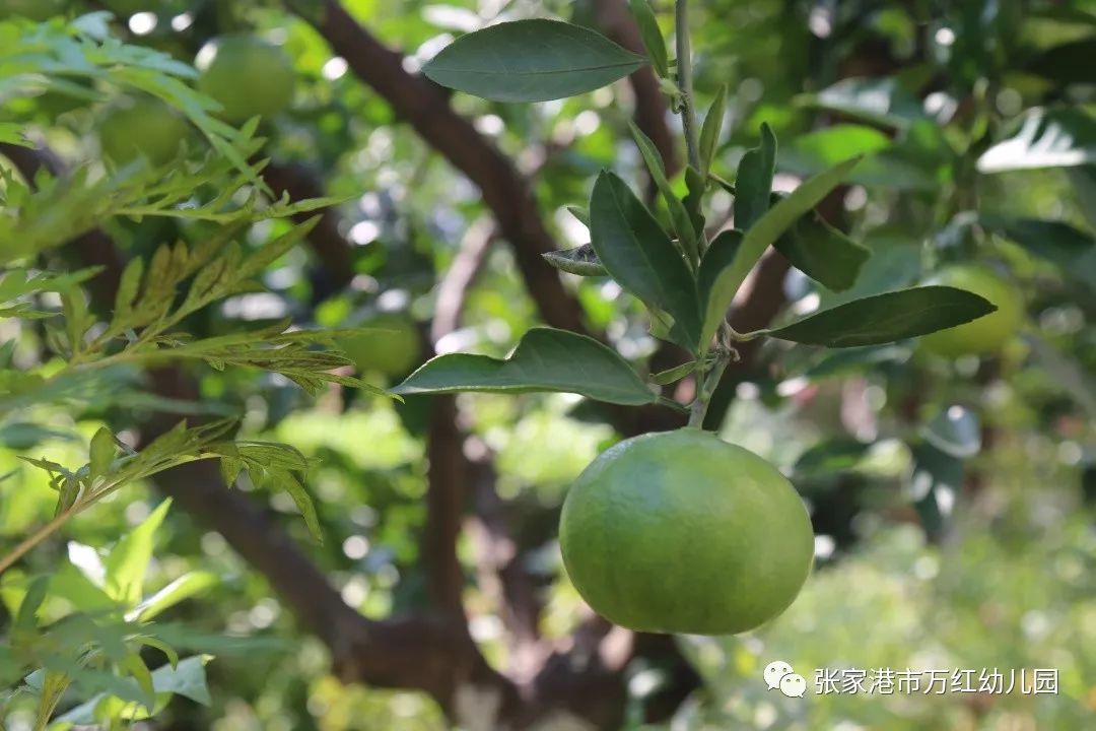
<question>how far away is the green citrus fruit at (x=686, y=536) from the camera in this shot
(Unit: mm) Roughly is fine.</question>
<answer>454 millimetres</answer>
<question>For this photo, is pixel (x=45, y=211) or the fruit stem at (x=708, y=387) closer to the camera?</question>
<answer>pixel (x=45, y=211)</answer>
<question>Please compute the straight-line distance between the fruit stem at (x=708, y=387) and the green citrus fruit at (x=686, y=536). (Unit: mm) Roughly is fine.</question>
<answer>49 millimetres</answer>
